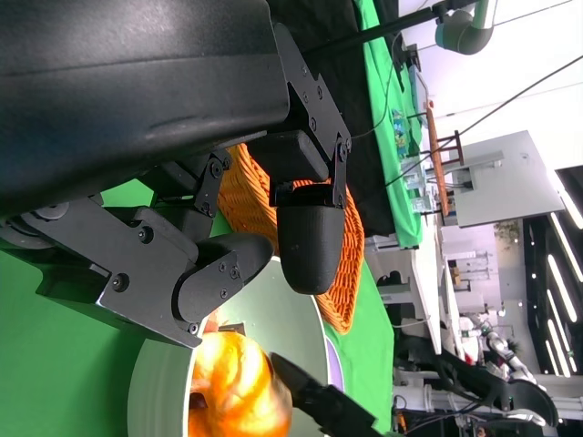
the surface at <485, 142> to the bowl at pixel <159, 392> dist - 1742 mm
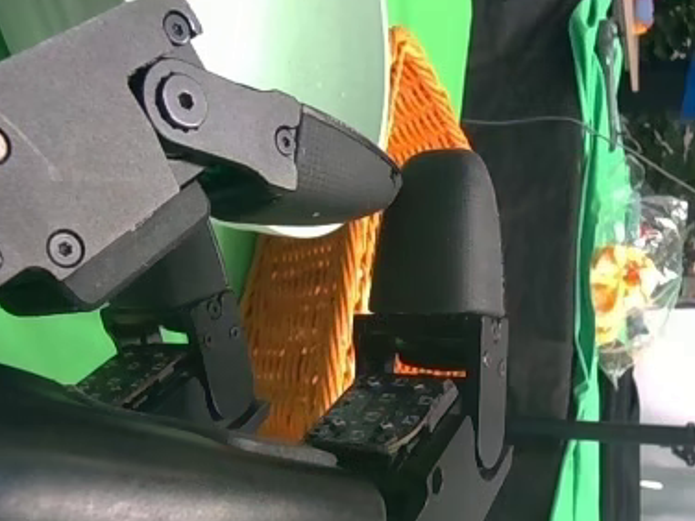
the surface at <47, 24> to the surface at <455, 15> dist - 602 mm
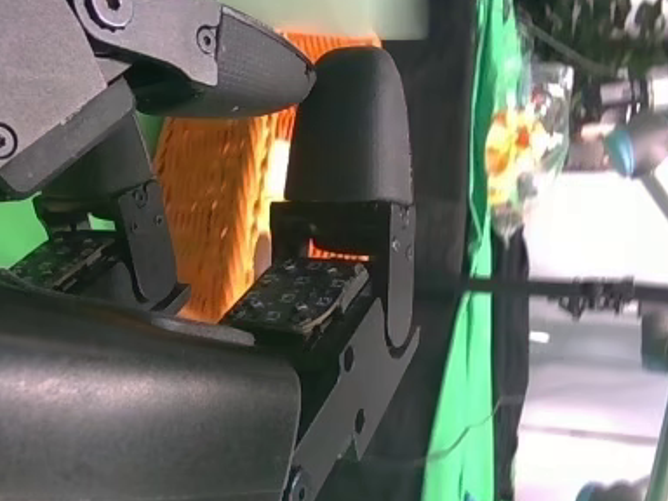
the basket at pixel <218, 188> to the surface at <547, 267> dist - 1750 mm
